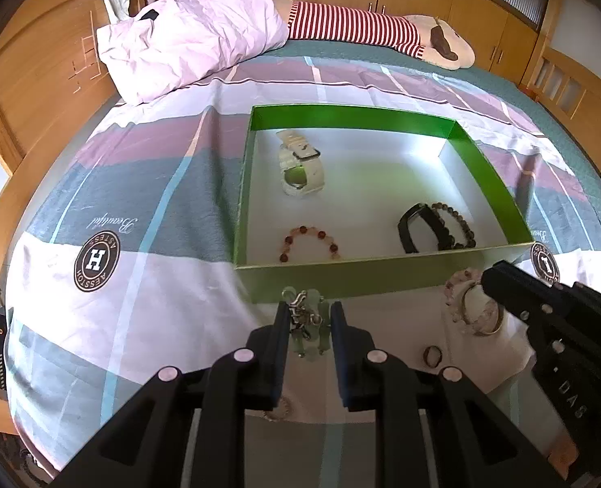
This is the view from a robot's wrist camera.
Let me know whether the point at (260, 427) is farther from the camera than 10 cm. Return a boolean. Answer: True
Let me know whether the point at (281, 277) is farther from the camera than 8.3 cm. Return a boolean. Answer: True
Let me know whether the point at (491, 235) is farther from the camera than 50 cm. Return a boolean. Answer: False
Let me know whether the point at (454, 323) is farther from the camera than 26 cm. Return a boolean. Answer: False
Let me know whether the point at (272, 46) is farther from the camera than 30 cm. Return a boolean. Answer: True
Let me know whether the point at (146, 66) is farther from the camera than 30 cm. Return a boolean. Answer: True
